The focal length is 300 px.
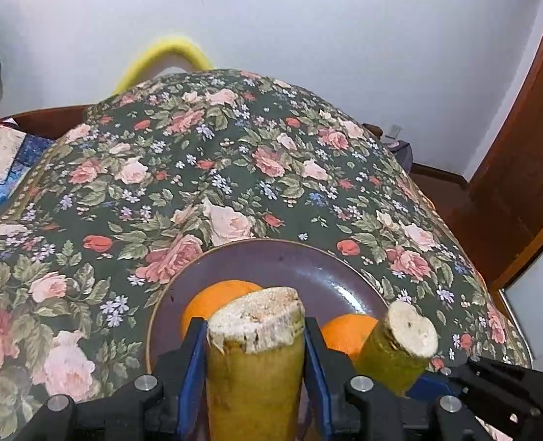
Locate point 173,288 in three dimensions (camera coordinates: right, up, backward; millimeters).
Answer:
(-70, -48, -204)

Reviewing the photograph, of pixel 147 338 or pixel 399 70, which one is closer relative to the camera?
pixel 147 338

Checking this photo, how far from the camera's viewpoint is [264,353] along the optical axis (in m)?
0.087

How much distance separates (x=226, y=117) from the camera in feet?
1.469

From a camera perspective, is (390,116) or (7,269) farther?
(390,116)

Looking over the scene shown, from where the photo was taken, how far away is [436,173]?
6.525ft

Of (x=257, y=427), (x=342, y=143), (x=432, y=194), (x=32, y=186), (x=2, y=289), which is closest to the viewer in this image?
(x=257, y=427)

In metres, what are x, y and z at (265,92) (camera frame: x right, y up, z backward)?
(-0.009, 0.241, -0.531)

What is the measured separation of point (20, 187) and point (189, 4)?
108.2 cm

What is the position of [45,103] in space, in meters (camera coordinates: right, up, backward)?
(-1.081, 0.610, -1.087)

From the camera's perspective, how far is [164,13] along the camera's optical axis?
100.0 centimetres

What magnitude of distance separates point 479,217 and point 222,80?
207.2 centimetres

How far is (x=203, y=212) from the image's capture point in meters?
0.288

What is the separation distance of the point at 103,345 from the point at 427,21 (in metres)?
1.805

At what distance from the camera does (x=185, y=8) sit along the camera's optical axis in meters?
1.007

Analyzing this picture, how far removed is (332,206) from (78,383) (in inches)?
12.86

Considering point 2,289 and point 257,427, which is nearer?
point 257,427

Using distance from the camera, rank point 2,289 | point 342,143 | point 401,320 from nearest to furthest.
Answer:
point 401,320 → point 2,289 → point 342,143

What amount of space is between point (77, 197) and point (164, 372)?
0.315 meters

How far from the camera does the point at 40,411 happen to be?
5.0 centimetres

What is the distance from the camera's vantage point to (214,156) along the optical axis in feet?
1.267

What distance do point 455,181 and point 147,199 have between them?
7.759 ft

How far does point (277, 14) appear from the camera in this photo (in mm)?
1110
